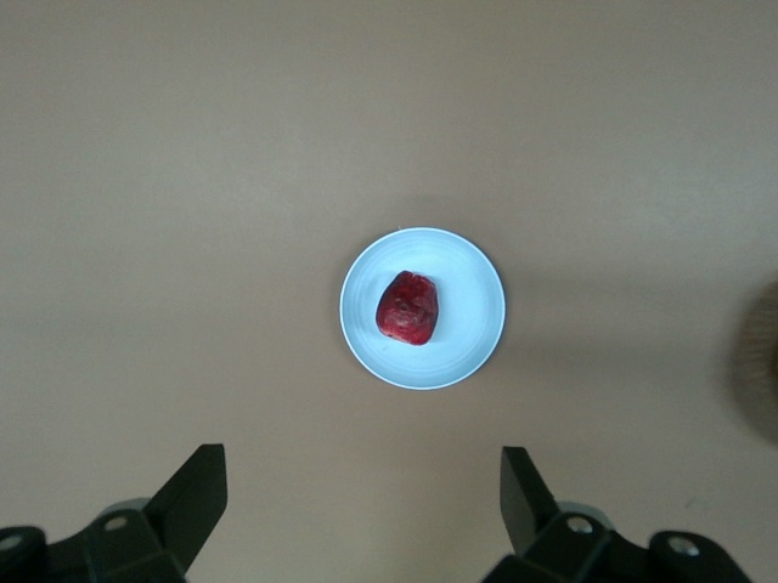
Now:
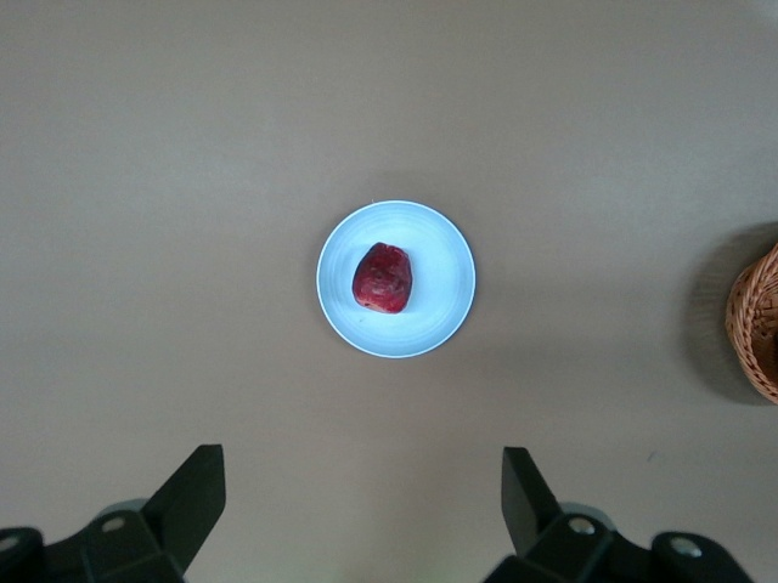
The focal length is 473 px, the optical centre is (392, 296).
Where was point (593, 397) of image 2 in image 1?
[628, 437]
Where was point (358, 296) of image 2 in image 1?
[381, 327]
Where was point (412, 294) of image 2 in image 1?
[438, 325]
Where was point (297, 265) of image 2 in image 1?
[320, 290]
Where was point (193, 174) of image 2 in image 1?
[219, 195]
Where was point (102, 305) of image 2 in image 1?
[128, 324]
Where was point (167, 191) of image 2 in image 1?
[193, 212]
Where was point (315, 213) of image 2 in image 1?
[340, 237]
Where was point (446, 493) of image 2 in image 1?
[468, 529]
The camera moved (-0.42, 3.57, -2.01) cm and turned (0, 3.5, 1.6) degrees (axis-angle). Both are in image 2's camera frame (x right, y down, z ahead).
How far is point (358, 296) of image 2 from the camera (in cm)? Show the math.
Match in image 1: (381, 327)
Lens distortion: small
With the camera's turn undone = (381, 327) rotated by (0, -3.5, -1.6) degrees = (353, 328)
Shift in y = 328 - 296 = 32 px
Pixels from centre = 328 - 296 = 32 px
Depth = (focal length × move down - pixels from centre × move ahead) / shift = (473 × 3.57 - 32 × (-2.01)) / 32 = (1688.61 - (-64.32)) / 32 = 1752.93 / 32 = 54.8 cm
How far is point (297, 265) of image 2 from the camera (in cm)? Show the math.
Match in image 1: (320, 290)
Lens distortion: small
With the camera's turn undone = (320, 290) rotated by (0, -3.5, -1.6) degrees = (290, 292)
Shift in y = 292 - 265 = 27 px
Pixels from centre = 292 - 296 = -4 px
Depth = (focal length × move down - pixels from centre × move ahead) / shift = (473 × 3.57 - (-4) × (-2.01)) / 27 = (1688.61 - 8.04) / 27 = 1680.57 / 27 = 62.2 cm
